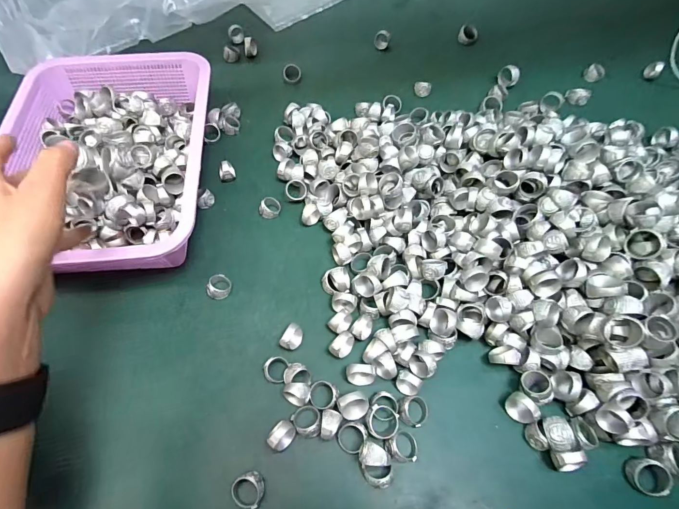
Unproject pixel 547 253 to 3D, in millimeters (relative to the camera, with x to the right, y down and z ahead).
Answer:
(200, 1, 384)

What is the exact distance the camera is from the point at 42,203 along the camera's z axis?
188 mm

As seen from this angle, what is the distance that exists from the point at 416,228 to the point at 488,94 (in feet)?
0.946

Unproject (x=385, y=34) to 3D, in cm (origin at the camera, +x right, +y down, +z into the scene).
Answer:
(6.8, -33.9, 62.0)

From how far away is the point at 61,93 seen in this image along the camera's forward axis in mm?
464

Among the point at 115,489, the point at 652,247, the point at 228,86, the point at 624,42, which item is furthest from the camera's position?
the point at 624,42

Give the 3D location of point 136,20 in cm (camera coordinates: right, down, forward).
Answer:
(-29.3, -33.4, 54.2)

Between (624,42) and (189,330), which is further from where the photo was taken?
(624,42)

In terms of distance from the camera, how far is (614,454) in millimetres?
332

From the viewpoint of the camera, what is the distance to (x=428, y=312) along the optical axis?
37.6cm

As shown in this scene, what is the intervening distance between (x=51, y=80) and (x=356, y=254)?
43.5cm

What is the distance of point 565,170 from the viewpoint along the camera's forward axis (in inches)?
16.17

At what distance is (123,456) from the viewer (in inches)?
11.90

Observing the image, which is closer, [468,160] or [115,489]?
[115,489]

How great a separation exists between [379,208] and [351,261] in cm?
6.5

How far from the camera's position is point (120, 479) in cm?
29.4

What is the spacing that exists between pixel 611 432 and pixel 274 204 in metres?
0.390

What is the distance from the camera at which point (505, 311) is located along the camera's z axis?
0.358 meters

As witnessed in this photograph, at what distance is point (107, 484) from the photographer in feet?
0.950

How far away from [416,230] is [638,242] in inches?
7.75

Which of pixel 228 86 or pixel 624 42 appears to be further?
pixel 624 42

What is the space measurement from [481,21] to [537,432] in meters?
0.644

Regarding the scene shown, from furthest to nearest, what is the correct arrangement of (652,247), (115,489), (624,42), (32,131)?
(624,42), (32,131), (652,247), (115,489)
